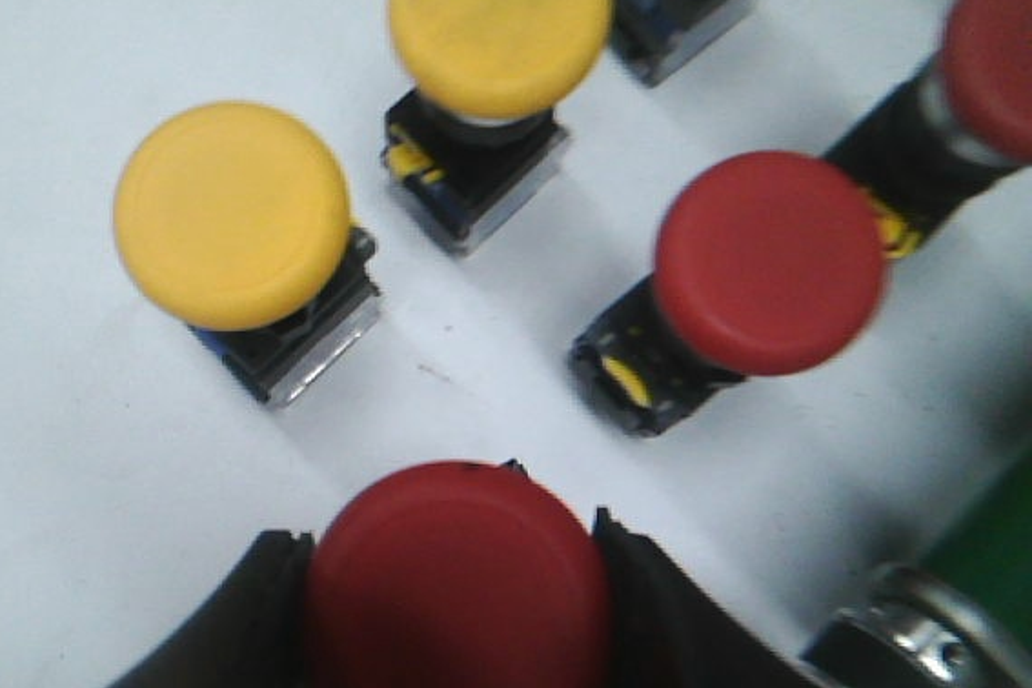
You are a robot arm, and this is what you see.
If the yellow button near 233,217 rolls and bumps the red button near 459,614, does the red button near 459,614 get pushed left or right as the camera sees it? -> right
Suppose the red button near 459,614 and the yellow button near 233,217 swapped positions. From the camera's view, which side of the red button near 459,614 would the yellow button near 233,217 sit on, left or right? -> right
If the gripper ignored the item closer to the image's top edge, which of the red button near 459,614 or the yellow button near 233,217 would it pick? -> the red button
